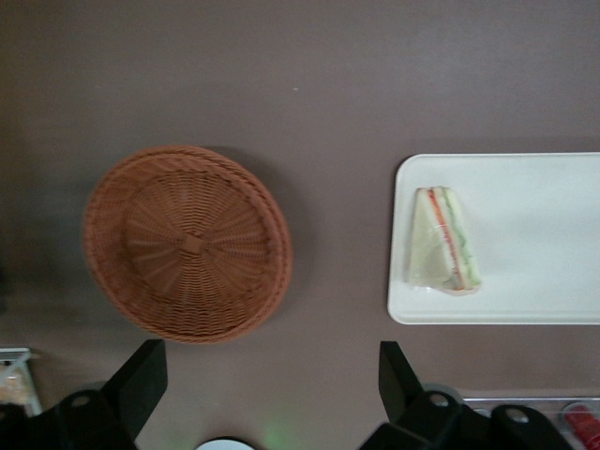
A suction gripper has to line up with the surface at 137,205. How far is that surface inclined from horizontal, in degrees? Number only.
1
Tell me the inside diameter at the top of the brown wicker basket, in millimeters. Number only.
273
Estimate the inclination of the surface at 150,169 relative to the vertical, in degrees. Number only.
40
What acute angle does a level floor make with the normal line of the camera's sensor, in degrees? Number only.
72
